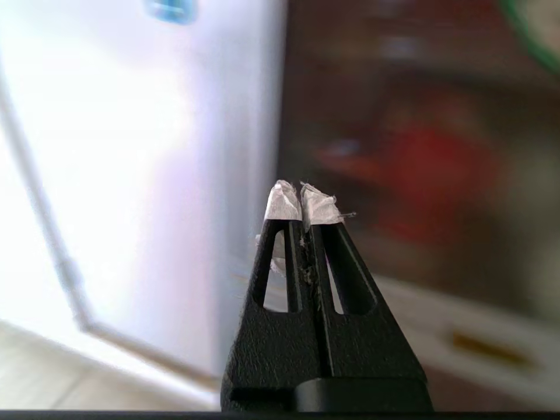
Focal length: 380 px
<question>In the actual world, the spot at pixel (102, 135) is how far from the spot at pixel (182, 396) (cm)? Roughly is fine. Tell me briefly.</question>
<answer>approx 87 cm</answer>
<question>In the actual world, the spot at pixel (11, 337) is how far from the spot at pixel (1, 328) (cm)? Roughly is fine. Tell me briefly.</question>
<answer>approx 7 cm</answer>
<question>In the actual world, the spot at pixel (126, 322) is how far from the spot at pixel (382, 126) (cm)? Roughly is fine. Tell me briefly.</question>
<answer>approx 100 cm</answer>
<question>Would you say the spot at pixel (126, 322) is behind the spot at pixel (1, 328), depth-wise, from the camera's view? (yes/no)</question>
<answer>no</answer>
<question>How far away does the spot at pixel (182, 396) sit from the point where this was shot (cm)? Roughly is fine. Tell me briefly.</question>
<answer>About 117 cm from the camera.</answer>
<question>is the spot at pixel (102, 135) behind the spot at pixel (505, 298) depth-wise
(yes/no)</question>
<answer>yes</answer>
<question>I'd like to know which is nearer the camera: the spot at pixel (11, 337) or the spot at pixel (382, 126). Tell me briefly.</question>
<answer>It's the spot at pixel (382, 126).</answer>
